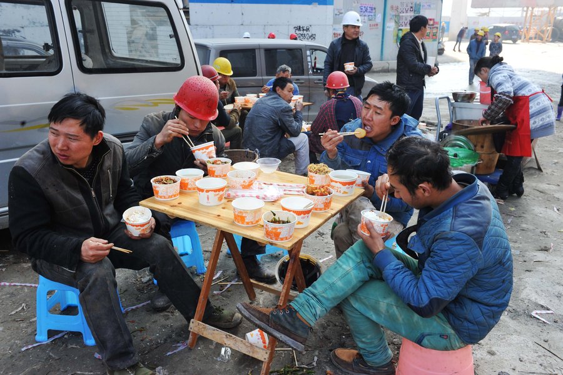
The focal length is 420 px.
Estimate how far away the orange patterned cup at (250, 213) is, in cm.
223.4
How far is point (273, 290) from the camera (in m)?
3.031
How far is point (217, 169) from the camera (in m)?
2.752
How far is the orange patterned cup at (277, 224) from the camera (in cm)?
209.6
